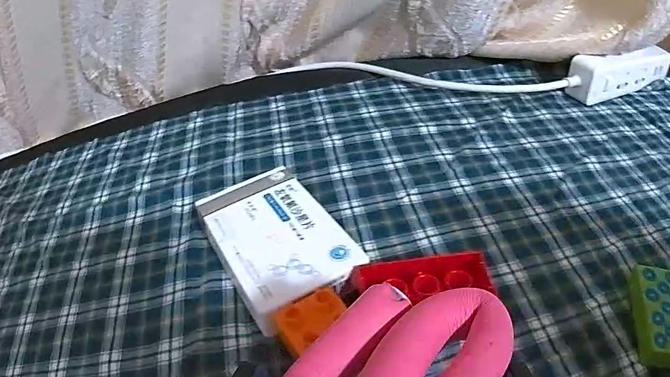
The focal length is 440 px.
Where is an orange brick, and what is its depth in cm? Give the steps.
Location: (306, 318)
Edges: (280, 340), (332, 290)
Span in pixels = √((332 - 280)² + (340 - 290)²) = 72 px
Physical span ≈ 3.4 cm
Distance = focal length × physical span / span in pixels = 440 × 3.4 / 72 = 20.8 cm
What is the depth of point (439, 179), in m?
0.297
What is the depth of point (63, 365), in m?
0.195
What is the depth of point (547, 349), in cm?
20.5
